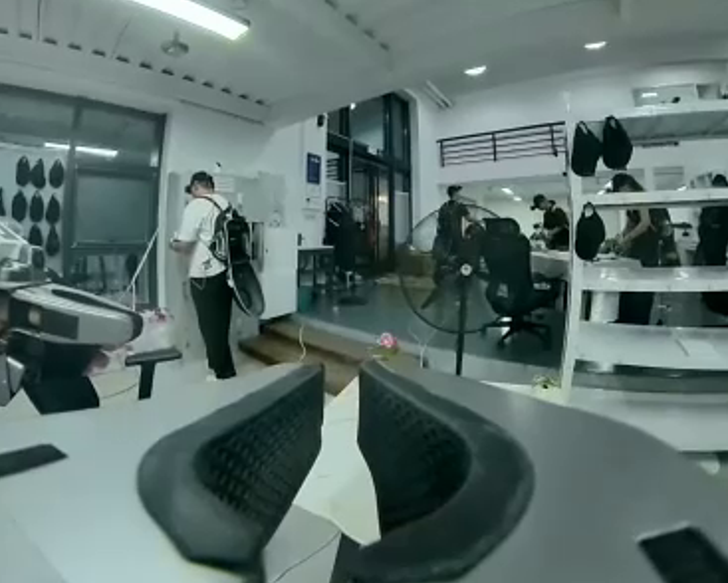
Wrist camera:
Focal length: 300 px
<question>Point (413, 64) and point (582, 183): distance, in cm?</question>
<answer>approx 179.6 centimetres</answer>
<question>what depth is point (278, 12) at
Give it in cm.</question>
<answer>About 146.7 centimetres.</answer>
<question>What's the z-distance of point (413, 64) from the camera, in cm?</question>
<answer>Approximately 211.2 centimetres.</answer>
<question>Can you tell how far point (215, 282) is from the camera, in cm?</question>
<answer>Maybe 230.3 centimetres.</answer>
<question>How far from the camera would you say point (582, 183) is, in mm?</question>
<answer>Looks like 1290 millimetres.</answer>
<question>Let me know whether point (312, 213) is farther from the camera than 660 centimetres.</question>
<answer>No</answer>
